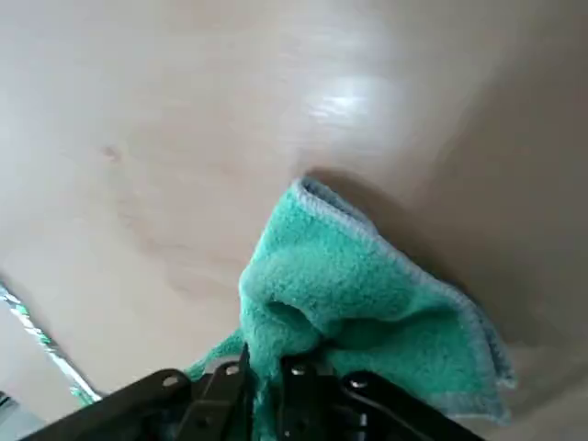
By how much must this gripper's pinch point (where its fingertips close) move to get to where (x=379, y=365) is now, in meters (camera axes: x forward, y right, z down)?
(-0.038, 0.036, -0.004)

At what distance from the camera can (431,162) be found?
0.10 m

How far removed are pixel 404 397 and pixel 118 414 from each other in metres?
0.07

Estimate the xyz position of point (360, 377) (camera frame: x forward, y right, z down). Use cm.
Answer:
(10.3, 1.9, 4.4)

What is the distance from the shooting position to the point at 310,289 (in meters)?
0.11

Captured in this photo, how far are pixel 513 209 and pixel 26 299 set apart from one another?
34.8 centimetres

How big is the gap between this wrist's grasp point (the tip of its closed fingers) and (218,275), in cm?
4.0

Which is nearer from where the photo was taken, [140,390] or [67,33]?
[140,390]

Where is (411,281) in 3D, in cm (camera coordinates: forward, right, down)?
(10.7, 3.5, 1.7)

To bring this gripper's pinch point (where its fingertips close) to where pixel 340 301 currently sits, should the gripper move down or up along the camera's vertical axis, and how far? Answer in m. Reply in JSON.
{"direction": "up", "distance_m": 0.027}

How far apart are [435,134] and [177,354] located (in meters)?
0.20

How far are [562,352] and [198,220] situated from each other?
0.14m

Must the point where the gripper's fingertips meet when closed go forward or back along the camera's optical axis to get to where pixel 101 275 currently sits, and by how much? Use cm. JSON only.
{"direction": "forward", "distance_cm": 5.7}

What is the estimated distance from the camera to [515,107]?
0.08m

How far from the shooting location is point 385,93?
0.09 metres

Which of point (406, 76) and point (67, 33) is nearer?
point (406, 76)

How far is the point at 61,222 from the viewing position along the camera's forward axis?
20.1cm

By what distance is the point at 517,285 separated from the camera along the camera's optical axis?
107 mm

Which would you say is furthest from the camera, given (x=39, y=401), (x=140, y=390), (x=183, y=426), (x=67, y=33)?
(x=39, y=401)

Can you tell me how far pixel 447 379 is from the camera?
0.11 m

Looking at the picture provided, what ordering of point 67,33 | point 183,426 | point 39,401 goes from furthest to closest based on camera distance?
point 39,401
point 67,33
point 183,426

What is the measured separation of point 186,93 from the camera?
0.12m

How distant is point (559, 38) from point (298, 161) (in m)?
0.07

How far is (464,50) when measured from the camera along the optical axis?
0.08m

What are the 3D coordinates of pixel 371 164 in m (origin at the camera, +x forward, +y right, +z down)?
(0.106, 0.023, -0.018)
